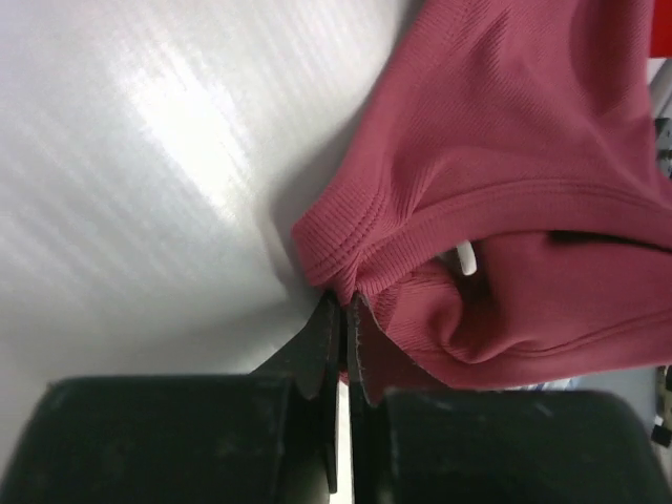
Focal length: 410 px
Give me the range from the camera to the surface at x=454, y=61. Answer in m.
Depth: 0.159 metres.
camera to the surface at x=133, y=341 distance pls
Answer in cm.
10.8 centimetres, roughly.
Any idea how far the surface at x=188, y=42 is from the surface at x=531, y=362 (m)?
I get 0.161 metres.
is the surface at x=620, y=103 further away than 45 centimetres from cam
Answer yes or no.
no
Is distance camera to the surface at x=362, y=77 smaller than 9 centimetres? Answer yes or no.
no
